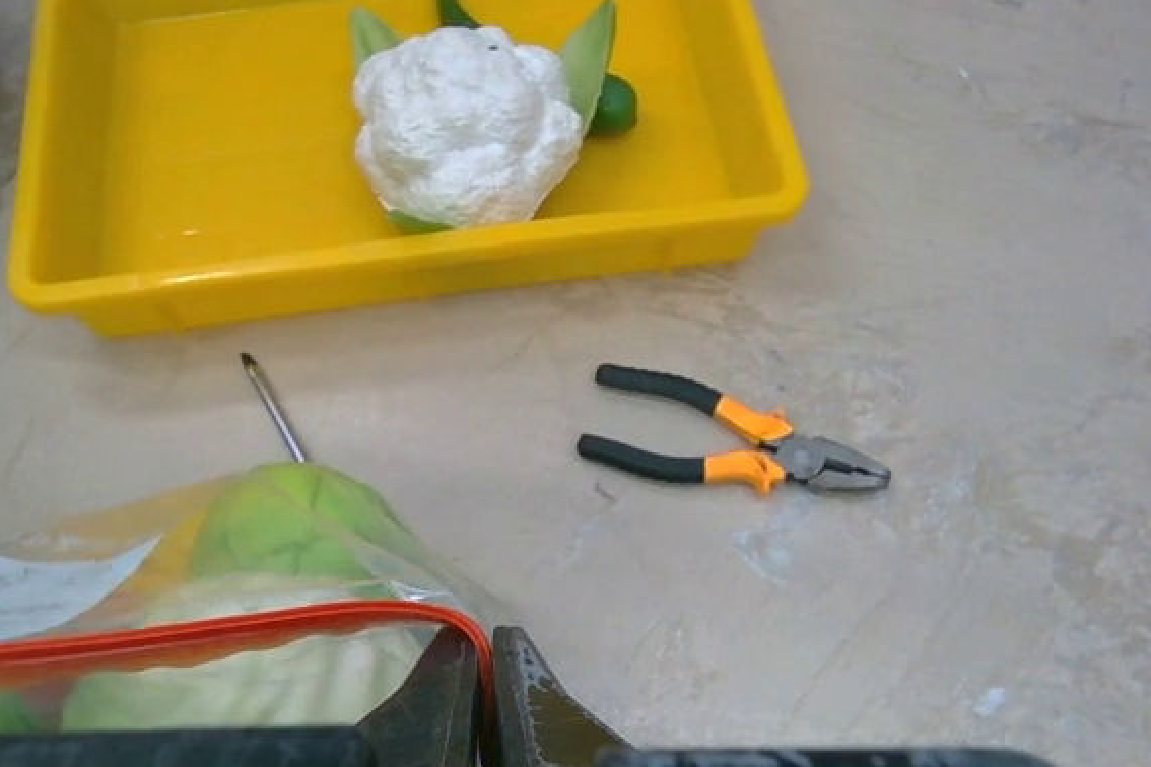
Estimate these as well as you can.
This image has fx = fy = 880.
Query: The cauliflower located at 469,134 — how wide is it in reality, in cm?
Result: 10.7 centimeters.
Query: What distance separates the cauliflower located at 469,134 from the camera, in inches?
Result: 15.9 inches.
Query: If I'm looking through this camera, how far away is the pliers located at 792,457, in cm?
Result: 40.9 centimeters.
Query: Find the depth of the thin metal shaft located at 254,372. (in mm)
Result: 442 millimeters.
